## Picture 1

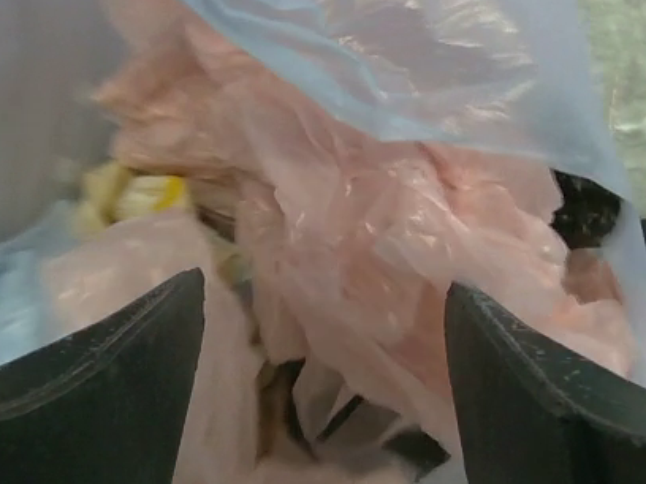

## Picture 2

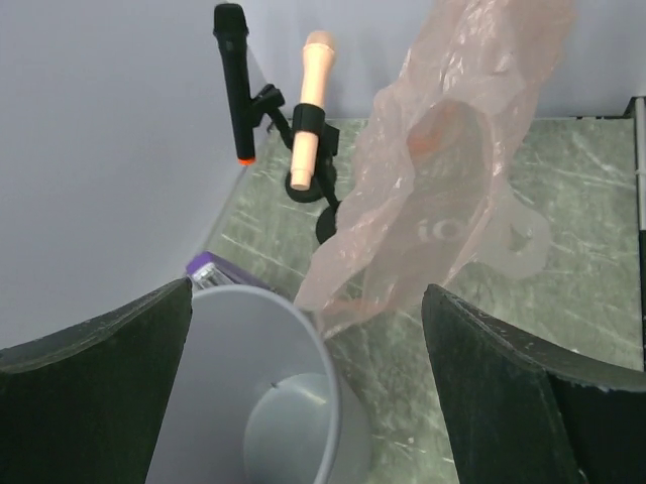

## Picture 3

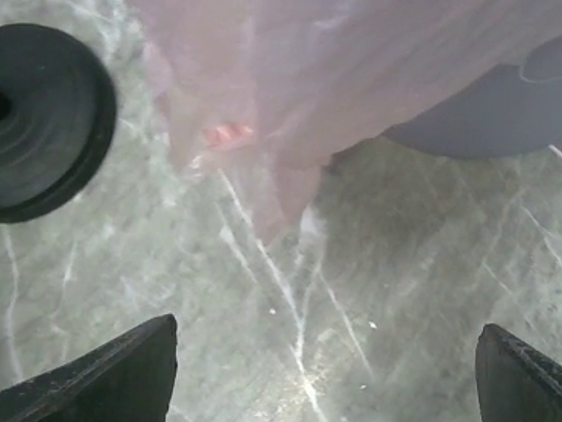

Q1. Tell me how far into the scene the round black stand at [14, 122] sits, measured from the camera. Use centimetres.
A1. It's about 33.9cm away.

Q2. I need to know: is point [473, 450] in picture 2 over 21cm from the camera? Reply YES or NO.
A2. NO

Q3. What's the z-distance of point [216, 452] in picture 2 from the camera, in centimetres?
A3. Roughly 53.5cm from the viewpoint.

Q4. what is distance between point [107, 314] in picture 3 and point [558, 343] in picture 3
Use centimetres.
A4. Straight line: 22.4cm.

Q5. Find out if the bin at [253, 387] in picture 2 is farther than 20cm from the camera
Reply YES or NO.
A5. YES

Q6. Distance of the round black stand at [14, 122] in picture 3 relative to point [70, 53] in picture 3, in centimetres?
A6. roughly 4.9cm

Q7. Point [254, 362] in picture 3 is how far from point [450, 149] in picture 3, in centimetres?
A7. Estimated: 14.0cm.

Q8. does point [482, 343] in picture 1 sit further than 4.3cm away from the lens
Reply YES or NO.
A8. YES

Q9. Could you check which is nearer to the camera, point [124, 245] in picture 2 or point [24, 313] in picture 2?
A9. Looks like point [24, 313] in picture 2.

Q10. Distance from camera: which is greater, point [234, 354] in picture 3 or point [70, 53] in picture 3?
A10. Point [70, 53] in picture 3, by depth.

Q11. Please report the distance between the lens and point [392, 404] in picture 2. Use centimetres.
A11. Around 55.1cm.

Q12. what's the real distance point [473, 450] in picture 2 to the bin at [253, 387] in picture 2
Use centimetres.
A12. About 53.2cm apart.

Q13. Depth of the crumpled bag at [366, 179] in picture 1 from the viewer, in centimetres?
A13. About 15.5cm.

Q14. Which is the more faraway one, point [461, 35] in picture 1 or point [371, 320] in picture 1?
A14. That would be point [371, 320] in picture 1.

